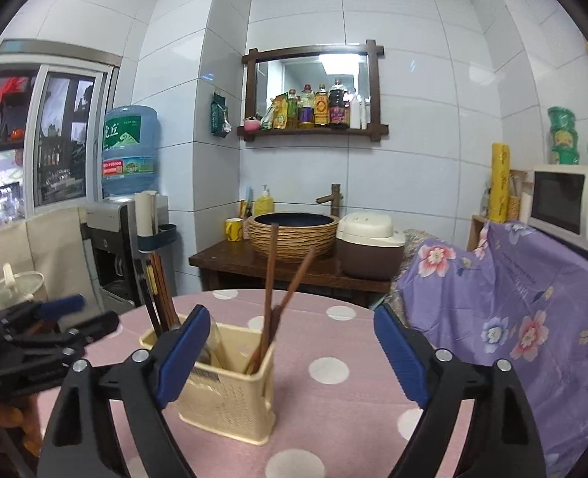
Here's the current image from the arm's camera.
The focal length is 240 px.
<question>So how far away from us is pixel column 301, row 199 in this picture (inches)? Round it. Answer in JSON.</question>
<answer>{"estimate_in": 48}</answer>
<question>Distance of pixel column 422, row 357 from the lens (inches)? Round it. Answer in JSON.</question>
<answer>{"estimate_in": 3}</answer>
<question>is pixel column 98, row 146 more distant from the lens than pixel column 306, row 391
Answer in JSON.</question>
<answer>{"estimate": true}</answer>
